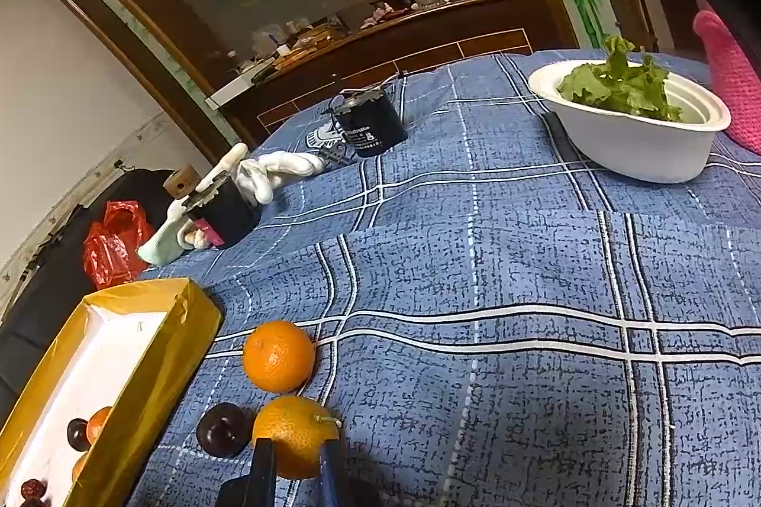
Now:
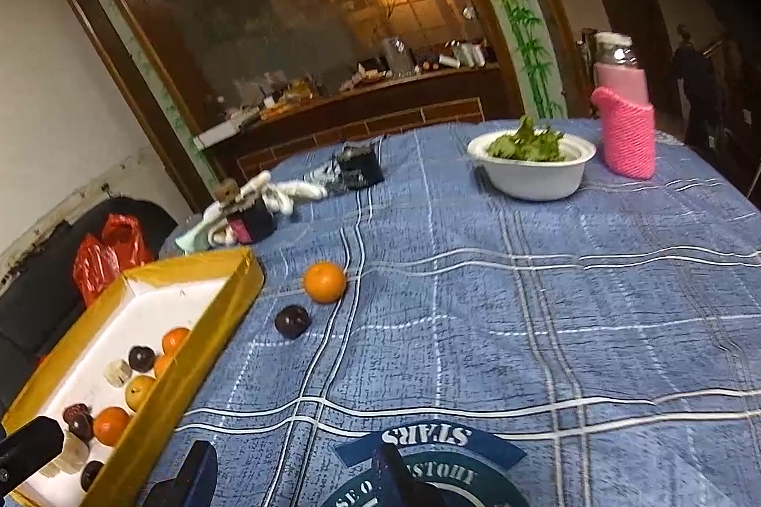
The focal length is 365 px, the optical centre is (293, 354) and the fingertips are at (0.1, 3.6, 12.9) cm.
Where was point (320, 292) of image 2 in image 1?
[266, 379]
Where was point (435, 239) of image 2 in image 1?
[478, 273]
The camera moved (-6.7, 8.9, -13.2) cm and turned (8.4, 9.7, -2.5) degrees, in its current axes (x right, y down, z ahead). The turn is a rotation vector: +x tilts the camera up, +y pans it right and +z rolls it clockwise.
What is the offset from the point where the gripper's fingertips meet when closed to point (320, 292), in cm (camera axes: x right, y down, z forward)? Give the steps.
Same point in image 1: (266, 379)
Lens distortion: small
Corrected for the turn = (266, 379) rotated by (-8.4, -9.7, 2.5) degrees = (199, 433)
Shift in y = 433 - 292 = 141 px
Pixels from centre = 433 - 354 = 79 px
Depth = (focal length * move down - pixels from centre * move ahead) / shift = (365 * 8.9 - 79 * (-13.2)) / 141 = (3248.5 - (-1042.8)) / 141 = 4291.3 / 141 = 30.4 cm
Right of the camera = (x - centre x) * depth / focal length = (320 - 293) * 30.4 / 365 = 2.2 cm
Down from the camera = (y - centre y) * depth / focal length = (292 - 354) * 30.4 / 365 = -5.2 cm
Offset = (right, down, depth) - fingertips = (2.2, -5.2, 30.4) - (0.1, 3.6, 12.9) = (2.1, -8.8, 17.5) cm
Between the fingers? no
